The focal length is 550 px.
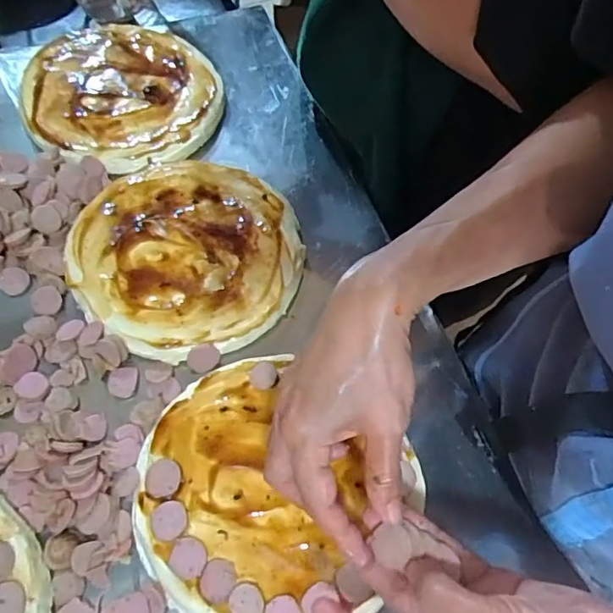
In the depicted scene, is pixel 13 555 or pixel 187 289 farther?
pixel 187 289

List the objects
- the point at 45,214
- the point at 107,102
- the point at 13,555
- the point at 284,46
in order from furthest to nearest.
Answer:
the point at 284,46 > the point at 107,102 > the point at 45,214 > the point at 13,555

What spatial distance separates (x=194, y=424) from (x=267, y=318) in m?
0.11

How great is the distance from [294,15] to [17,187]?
119.9 cm

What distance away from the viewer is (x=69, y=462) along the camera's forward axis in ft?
1.32

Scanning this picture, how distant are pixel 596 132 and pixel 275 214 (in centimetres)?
28.4

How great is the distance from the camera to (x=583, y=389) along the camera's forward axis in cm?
29.9

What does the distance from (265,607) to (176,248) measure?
0.967ft

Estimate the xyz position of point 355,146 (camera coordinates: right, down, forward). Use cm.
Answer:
(5.0, -16.5, 56.8)

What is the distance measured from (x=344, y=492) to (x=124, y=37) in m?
0.53

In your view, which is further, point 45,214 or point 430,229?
point 45,214

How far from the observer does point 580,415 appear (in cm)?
29.2

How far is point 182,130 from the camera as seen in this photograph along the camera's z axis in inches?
21.92

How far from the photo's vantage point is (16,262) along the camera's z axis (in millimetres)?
481

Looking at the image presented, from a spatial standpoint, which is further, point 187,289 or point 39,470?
point 187,289

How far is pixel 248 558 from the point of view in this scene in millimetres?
372

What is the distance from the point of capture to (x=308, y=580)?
368mm

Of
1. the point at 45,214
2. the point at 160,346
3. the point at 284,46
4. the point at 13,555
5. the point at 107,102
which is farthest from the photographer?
the point at 284,46

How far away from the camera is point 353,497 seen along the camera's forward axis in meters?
0.39

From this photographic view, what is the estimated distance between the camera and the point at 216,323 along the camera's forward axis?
18.02 inches

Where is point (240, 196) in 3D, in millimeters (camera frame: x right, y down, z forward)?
(-63, -105, 522)

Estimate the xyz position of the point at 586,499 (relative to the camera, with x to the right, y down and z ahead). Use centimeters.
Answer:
(14.1, 9.8, 27.8)

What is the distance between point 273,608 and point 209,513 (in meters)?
0.07
